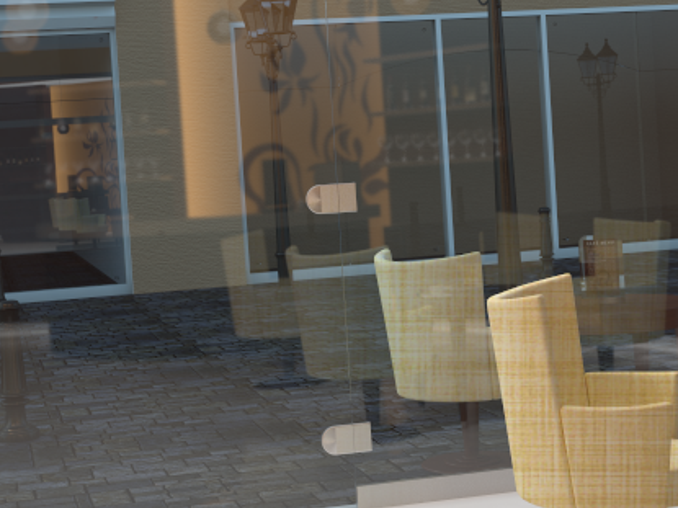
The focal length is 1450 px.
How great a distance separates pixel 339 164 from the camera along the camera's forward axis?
19.6 feet

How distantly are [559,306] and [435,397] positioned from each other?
4.19 ft

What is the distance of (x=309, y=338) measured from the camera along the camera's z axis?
19.6ft

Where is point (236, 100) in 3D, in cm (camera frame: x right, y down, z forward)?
(-42, -62, 585)

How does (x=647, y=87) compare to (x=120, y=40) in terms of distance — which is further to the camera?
(x=647, y=87)

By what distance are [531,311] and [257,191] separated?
1.84 m

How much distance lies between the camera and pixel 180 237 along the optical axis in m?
5.82

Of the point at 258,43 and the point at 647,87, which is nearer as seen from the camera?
the point at 258,43

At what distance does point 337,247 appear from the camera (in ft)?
19.6

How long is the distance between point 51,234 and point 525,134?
2.03m

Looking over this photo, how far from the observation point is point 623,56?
6.25 m

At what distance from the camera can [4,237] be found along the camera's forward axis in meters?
5.66

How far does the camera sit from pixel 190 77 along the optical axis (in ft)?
19.0

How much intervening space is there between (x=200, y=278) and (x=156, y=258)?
20 cm

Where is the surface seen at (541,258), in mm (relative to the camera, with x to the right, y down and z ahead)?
(865, 20, 6206)

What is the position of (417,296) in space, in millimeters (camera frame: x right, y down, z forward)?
(328, 177, 6079)

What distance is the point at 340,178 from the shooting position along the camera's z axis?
19.6 feet

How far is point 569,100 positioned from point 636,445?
2.25 m

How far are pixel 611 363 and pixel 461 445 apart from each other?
76 cm

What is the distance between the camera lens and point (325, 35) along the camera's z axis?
5.93m

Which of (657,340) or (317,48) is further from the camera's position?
(657,340)
